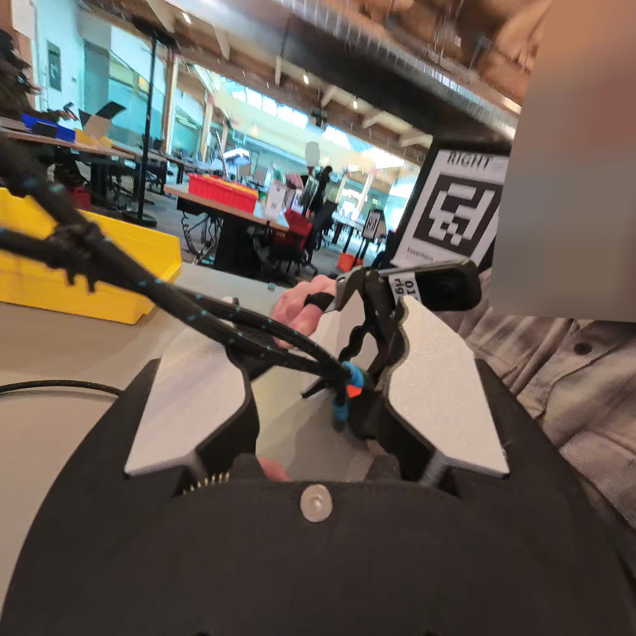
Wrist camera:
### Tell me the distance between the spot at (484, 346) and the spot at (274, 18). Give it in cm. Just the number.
456.4

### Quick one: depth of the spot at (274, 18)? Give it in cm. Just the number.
312.6

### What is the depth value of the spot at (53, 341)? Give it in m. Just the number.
0.340

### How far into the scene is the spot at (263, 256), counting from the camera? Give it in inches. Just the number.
116.9

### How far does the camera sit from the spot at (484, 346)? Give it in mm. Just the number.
356

